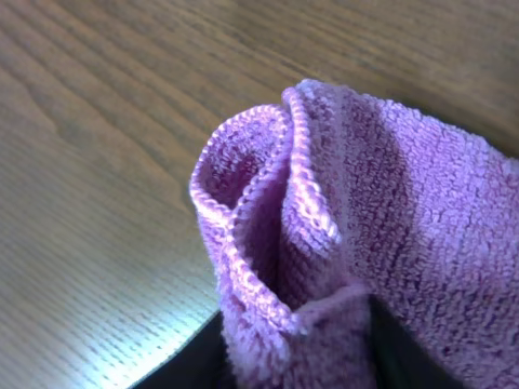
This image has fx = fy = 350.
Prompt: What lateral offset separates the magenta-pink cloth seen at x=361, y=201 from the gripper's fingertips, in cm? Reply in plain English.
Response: In the left-right direction, the magenta-pink cloth seen at x=361, y=201 is displaced from the claw by 2.3 cm right.

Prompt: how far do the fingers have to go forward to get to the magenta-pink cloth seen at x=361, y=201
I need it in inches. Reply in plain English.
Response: Along the gripper's pointing direction, the magenta-pink cloth seen at x=361, y=201 lies ahead of the fingertips by 2.2 in.

